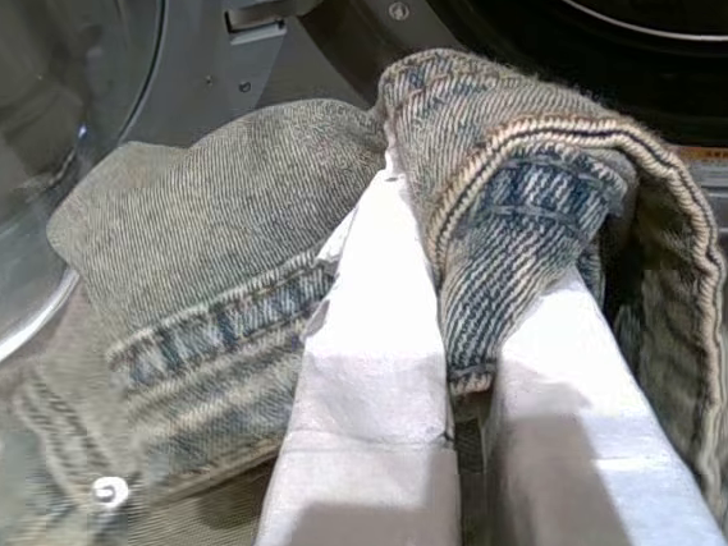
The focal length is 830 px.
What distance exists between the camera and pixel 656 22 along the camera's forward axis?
2.100 ft

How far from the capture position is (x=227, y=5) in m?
0.437

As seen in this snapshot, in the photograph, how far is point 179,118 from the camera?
484 millimetres

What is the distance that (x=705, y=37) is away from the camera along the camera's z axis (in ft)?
2.040

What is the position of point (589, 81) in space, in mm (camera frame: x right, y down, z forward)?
(158, -137, 586)

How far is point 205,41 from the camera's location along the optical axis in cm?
44.9

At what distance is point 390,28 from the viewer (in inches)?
21.88

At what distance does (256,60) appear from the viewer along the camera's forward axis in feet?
1.565

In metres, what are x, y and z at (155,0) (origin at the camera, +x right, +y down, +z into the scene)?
(-0.106, -0.138, 0.417)

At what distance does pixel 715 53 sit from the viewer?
615 mm

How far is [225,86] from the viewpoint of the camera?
0.482 m
